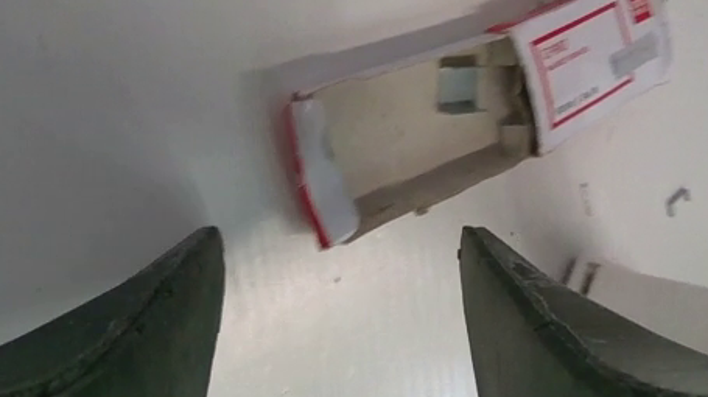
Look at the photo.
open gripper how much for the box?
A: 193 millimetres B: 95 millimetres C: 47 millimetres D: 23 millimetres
C
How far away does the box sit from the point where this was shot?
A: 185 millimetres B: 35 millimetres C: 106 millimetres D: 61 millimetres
A
